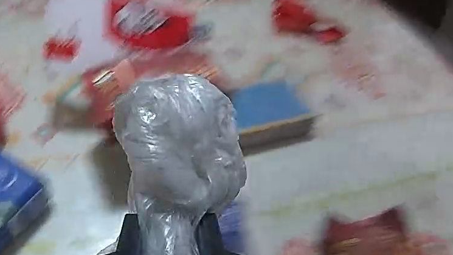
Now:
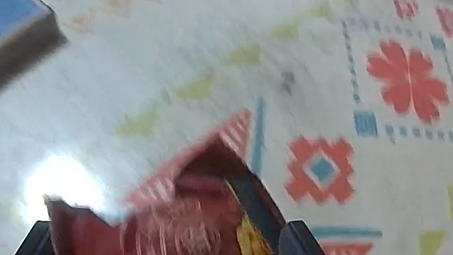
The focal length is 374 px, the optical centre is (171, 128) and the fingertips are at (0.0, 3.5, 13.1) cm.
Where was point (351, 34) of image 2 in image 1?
out of view
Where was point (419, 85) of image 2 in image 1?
out of view
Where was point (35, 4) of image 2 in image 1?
[308, 107]
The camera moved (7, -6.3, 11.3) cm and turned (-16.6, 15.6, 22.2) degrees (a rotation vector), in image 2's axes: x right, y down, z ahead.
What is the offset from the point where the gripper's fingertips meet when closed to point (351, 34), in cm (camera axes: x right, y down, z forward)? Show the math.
Same point in image 1: out of view, so can't triangulate
Depth by eye: about 18.6 cm
Right of the camera: about 10.0 cm
Down from the camera: about -5.2 cm
Offset = (right, down, depth) - fingertips = (10.0, -5.2, 18.6) - (0.0, 3.5, 13.1) = (10.0, -8.7, 5.5) cm
Would the fingertips close on that exact spot? no
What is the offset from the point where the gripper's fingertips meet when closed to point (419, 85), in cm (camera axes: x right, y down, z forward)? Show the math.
Same point in image 1: out of view, so can't triangulate
Depth by eye: about 17.0 cm
Right of the camera: about 13.5 cm
Down from the camera: about -2.3 cm
Offset = (right, down, depth) - fingertips = (13.5, -2.3, 17.0) - (0.0, 3.5, 13.1) = (13.5, -5.8, 3.9) cm
Would the fingertips close on that exact spot? no
